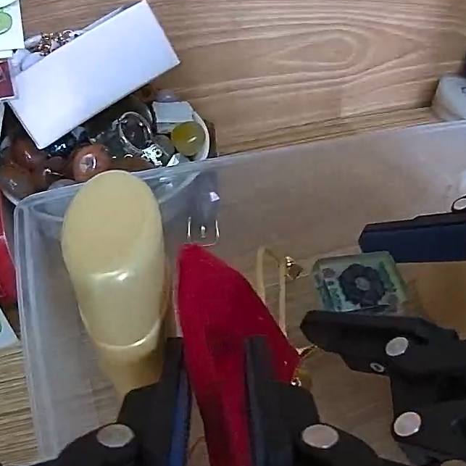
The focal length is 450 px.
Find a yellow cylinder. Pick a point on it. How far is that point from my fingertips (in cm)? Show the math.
Where the fingertips would meet: pixel (219, 355), depth ~ 13.1 cm
Yellow cylinder: pixel (114, 269), depth ~ 9.7 cm
Forward = object depth - fingertip depth = 9.7 - 13.1 = -3.4 cm
Right of the fingertips ~ -2.3 cm
Down from the fingertips ~ -2.8 cm
Distance = sqrt(forward**2 + right**2 + down**2) = sqrt((-3.4)**2 + (-2.3)**2 + (-2.8)**2) = 5.0 cm
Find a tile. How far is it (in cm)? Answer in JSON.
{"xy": [357, 284], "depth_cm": 16.7}
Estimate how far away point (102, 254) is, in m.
0.098
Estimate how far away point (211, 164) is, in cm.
17.3
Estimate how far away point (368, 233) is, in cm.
17.6
